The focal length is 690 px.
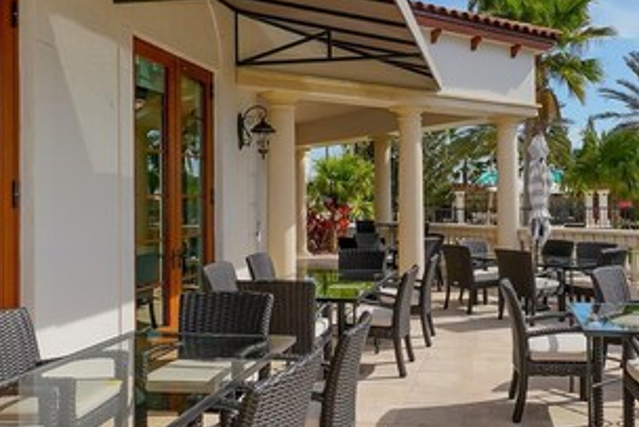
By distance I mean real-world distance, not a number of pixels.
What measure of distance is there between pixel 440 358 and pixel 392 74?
3.87 metres

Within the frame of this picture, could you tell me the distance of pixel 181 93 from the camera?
6.55 metres

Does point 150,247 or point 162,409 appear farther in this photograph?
point 150,247

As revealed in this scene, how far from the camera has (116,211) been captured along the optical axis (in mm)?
5251

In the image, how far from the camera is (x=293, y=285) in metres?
5.00

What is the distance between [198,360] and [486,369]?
127 inches

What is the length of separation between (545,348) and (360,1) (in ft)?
9.80

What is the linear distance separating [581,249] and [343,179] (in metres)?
11.1

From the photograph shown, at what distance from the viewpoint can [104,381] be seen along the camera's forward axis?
2940mm

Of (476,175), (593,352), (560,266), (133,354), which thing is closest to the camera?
(133,354)

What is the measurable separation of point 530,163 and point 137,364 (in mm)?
7818

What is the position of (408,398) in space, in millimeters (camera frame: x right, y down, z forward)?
(659, 1337, 4964)

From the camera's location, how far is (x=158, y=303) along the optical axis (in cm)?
607

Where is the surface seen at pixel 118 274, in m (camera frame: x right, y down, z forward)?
(-1.44, 0.44, 5.28)

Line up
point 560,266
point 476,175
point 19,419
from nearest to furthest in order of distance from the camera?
point 19,419
point 560,266
point 476,175

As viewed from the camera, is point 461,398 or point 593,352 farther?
point 461,398

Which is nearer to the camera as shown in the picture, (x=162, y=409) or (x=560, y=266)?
(x=162, y=409)

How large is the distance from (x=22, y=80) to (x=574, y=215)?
53.5 ft

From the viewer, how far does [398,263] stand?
980cm

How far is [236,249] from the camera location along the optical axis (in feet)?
25.3

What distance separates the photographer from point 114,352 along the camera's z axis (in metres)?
3.47

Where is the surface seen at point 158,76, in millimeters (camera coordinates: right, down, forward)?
(-1352, -1178, 6140)

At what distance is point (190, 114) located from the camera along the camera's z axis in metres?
6.77
